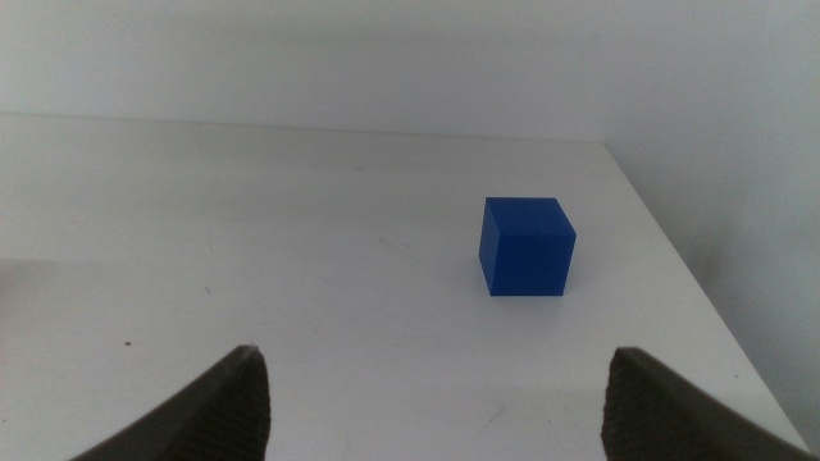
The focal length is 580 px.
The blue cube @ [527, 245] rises 2.2 inches from the table.
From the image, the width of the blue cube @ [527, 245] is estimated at 2.6 inches.
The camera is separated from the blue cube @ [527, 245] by 15.0 inches.
